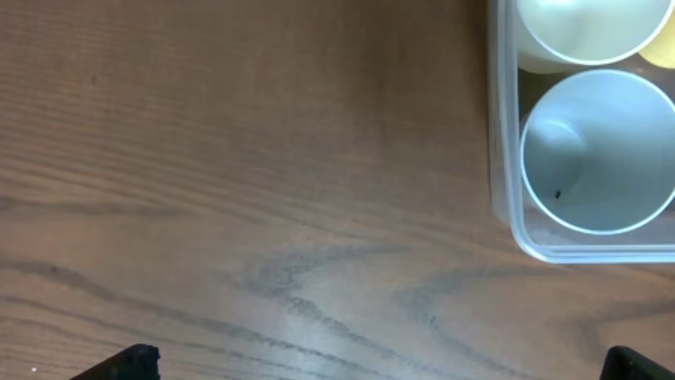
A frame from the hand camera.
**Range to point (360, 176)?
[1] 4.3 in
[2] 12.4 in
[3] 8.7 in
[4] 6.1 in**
[2] 12.4 in

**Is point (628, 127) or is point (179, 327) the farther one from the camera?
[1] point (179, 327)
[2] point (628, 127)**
[1] point (179, 327)

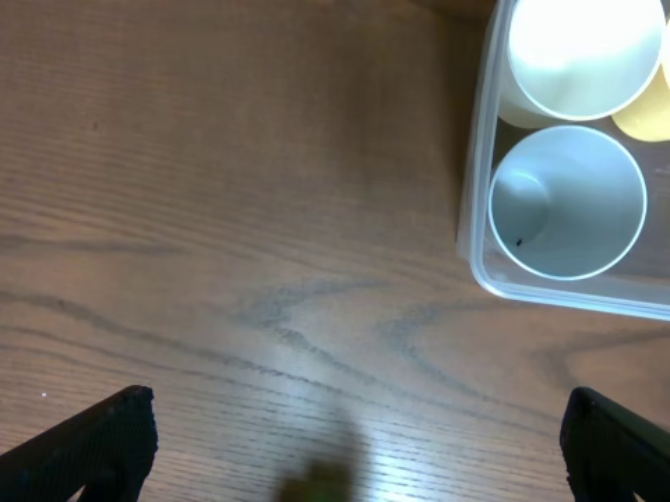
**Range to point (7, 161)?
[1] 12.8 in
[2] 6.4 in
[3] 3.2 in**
[1] 12.8 in

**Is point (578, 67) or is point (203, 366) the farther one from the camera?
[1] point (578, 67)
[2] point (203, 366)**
[2] point (203, 366)

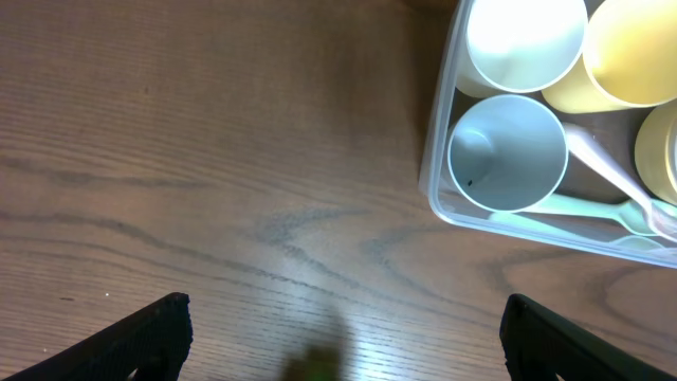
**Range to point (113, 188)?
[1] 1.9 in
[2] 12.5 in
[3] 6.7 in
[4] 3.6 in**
[2] 12.5 in

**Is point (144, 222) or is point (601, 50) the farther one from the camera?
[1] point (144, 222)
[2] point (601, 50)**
[1] point (144, 222)

